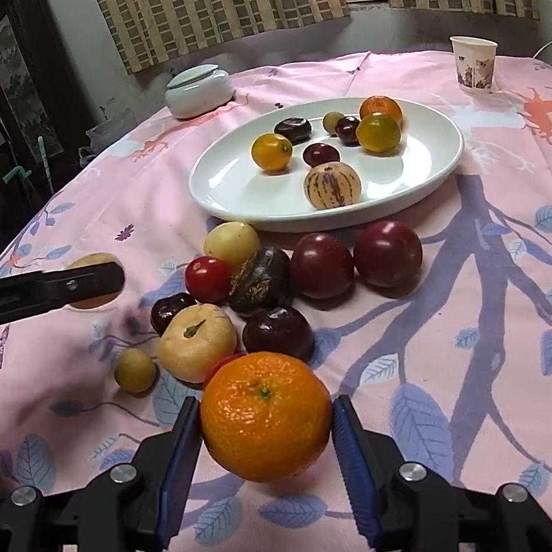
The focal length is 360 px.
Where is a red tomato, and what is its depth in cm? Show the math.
Pixel: (205, 275)
Edge pixels: (185, 280), (229, 280)
Size in the image = 229 - 185 = 44 px
Physical size ≈ 2.8 cm
Distance from the camera = focal length × physical size / size in the image = 360 × 2.8 / 44 = 22.9 cm
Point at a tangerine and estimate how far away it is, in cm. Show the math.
Pixel: (266, 408)
Edge pixels: (200, 417), (330, 417)
Size in the image = 330 - 200 = 130 px
Physical size ≈ 4.2 cm
Distance from the camera = focal length × physical size / size in the image = 360 × 4.2 / 130 = 11.6 cm
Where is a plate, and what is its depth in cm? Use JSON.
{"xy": [231, 187], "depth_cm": 32.9}
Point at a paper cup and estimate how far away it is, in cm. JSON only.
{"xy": [474, 53], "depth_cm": 32.9}
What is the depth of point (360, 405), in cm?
16.2
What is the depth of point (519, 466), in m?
0.12
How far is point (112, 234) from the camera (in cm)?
36.0
